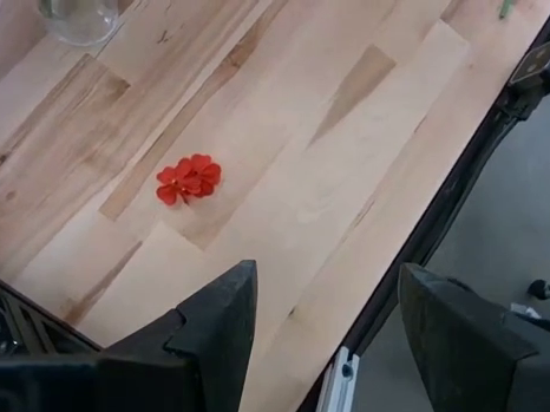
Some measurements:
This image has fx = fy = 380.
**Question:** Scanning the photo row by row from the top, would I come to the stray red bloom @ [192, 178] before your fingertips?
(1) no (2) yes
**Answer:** 2

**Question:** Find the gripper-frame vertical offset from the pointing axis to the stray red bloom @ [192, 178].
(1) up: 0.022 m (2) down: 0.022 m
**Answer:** 2

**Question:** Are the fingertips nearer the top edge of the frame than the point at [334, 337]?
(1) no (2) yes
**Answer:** 2

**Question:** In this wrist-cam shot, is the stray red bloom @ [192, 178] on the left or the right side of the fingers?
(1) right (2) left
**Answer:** 2

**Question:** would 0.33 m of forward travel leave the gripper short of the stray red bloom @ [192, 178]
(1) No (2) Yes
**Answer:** 1

